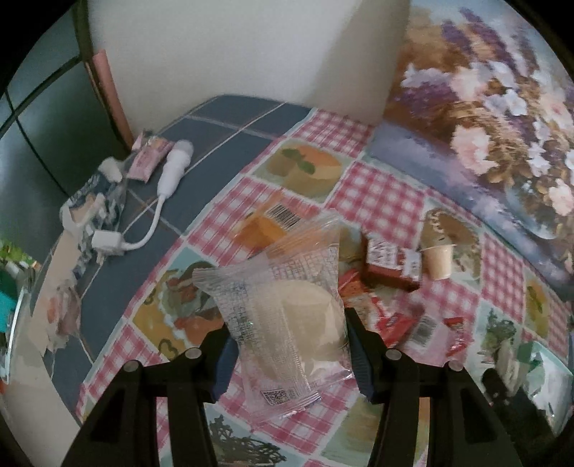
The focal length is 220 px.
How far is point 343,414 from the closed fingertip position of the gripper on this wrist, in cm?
13.3

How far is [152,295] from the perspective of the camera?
22.0 cm

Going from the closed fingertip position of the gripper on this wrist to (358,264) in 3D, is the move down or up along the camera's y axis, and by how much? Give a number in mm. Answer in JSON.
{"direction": "up", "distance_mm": 21}

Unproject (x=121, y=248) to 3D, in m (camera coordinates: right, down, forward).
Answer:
(-0.227, -0.006, 0.233)

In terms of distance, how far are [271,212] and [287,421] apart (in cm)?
20.6

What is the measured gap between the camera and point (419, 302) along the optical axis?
21.5 centimetres

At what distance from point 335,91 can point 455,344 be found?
47.5 cm

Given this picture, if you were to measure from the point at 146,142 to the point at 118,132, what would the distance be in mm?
1110

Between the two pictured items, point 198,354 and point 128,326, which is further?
point 128,326

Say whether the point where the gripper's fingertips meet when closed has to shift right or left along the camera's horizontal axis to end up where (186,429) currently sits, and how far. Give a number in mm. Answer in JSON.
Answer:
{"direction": "left", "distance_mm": 28}

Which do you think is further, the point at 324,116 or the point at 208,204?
the point at 324,116

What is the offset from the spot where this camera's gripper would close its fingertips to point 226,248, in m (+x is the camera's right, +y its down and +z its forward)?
(-0.074, -0.040, 0.118)

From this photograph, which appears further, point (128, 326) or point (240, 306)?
point (128, 326)

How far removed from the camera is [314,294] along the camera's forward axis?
0.10 metres

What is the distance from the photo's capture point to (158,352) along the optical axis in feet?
0.62

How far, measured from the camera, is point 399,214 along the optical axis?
10.67 inches

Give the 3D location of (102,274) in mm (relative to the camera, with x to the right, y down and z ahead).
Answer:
(-270, 31, 229)

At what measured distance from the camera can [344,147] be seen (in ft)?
1.12

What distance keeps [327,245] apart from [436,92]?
0.31 m

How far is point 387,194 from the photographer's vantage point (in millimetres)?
287

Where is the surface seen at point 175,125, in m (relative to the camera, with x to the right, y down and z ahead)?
(-0.269, -0.299, 0.404)

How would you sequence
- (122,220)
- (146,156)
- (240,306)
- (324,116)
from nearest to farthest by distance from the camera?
1. (240,306)
2. (122,220)
3. (146,156)
4. (324,116)

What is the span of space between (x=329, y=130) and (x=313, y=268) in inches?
14.00

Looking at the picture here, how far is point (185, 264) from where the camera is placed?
23.9cm

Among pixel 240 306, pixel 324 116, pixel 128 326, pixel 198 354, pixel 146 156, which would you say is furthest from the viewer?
pixel 324 116

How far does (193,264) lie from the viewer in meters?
0.24

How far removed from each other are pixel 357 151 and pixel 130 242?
387mm
